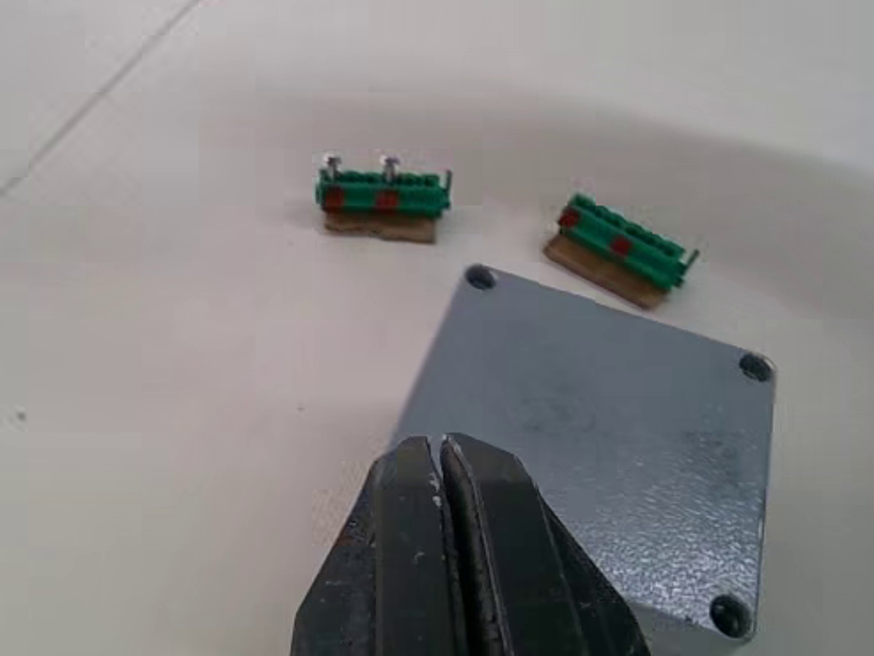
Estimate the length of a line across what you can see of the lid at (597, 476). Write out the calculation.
Real span ≈ 7.3 cm
Edge pixels: (403, 413), (763, 530)
Span in pixels = √((763 − 403)² + (530 − 413)²) = 379 px
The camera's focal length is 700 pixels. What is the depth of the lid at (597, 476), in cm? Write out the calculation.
Depth = focal length × real span ÷ span in pixels = 700 × 7.3 ÷ 379 = 13.5 cm
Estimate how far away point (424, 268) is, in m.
0.234
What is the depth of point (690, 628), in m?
0.126
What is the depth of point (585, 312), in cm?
15.3
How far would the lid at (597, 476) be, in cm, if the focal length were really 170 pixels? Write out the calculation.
Depth = focal length × real span ÷ span in pixels = 170 × 7.3 ÷ 379 = 3.3 cm
